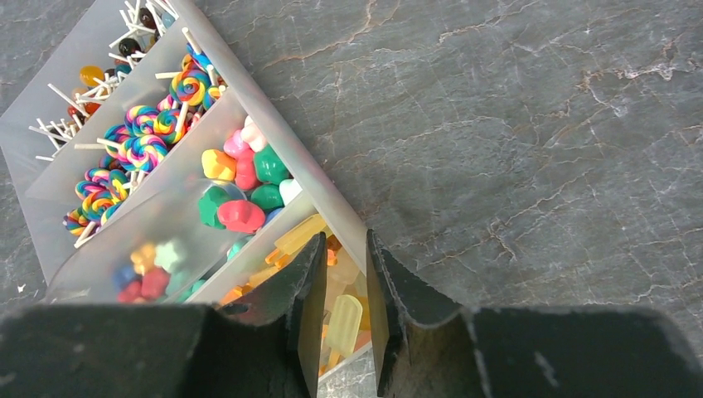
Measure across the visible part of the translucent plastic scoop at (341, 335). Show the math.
True size ≈ 3.4 cm
Edge pixels: (334, 366), (351, 296)
Size in the image = √((351 − 334)² + (366 − 296)²) = 72 px
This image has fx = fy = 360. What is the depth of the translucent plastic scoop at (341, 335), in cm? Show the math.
Distance from the camera = focal length × true size / size in the image = 360 × 3.4 / 72 = 17.0 cm
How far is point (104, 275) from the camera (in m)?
0.236
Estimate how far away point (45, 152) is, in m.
0.283
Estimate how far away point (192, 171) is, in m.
0.220
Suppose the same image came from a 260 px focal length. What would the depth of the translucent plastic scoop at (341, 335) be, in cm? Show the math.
Distance from the camera = focal length × true size / size in the image = 260 × 3.4 / 72 = 12.3 cm
